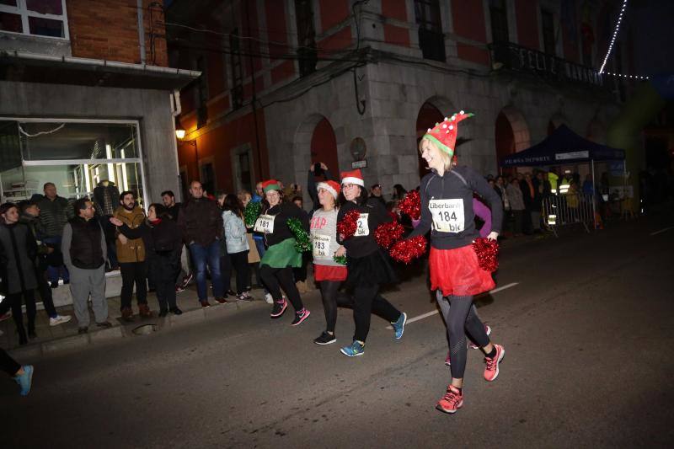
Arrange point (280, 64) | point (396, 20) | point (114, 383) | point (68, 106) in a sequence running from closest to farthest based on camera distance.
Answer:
point (114, 383), point (68, 106), point (396, 20), point (280, 64)

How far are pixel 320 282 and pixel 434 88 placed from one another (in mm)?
11989

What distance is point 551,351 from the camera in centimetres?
460

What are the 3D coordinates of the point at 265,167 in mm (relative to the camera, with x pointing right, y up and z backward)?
(-2849, 2293, -18719)

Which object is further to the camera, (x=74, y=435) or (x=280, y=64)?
(x=280, y=64)

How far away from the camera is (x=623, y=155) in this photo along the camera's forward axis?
16.0 meters

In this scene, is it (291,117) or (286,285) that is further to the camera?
(291,117)

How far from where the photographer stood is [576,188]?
1603 cm

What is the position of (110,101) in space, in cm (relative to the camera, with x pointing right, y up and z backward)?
(-512, 278, -1059)

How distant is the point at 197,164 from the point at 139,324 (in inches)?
678

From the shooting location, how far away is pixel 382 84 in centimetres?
1411

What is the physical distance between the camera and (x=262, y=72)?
18.4 m

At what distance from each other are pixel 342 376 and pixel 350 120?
11.2m

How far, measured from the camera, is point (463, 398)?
12.3 ft

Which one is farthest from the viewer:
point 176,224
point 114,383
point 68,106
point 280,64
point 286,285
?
point 280,64

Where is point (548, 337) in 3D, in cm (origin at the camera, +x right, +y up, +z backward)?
(228, -121, -503)

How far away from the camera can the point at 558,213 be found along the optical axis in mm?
15312

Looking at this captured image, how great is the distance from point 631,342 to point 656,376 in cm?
89

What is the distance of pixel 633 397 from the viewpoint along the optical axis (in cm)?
353

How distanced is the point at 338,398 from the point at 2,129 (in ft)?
31.5

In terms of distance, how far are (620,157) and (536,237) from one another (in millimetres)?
4526

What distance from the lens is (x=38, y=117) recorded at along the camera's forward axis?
9945 millimetres

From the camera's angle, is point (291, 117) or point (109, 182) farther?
point (291, 117)
